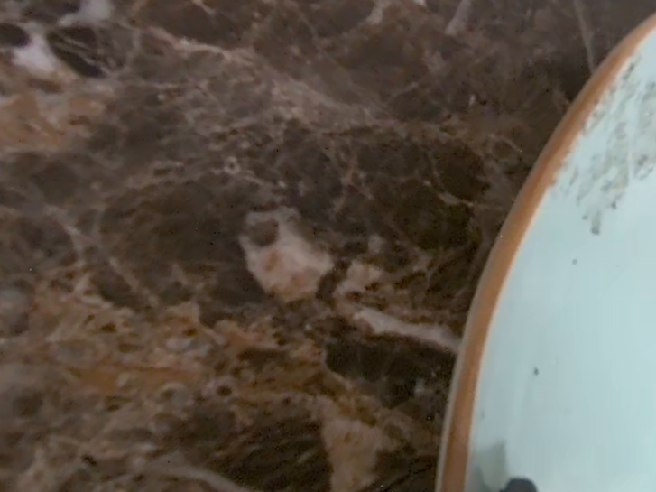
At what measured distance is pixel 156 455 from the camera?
11.0cm

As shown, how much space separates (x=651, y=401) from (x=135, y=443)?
9.9 centimetres

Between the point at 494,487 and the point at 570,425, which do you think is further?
the point at 570,425

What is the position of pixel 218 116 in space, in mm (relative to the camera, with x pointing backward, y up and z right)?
(-111, 21, -18)

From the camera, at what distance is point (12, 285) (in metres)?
0.104

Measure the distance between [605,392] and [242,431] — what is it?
7.0 centimetres

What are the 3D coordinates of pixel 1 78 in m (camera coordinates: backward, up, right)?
(-0.103, 0.024, -0.048)

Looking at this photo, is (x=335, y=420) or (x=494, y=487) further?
(x=335, y=420)

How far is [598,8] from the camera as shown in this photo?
131mm

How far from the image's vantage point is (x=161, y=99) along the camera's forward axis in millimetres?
109

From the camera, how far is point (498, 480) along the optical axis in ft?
0.319

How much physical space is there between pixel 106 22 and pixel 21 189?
28 millimetres

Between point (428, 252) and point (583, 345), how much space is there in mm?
35

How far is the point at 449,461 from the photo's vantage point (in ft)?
0.273

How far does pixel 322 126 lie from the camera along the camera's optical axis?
0.115m

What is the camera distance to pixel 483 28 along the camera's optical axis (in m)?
0.123

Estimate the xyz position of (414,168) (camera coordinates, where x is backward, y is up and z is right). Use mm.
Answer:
(-120, 15, 18)

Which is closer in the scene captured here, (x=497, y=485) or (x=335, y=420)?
(x=497, y=485)

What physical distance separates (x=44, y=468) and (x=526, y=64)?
0.362 ft

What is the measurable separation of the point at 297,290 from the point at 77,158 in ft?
0.133

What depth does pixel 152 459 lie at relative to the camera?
110mm
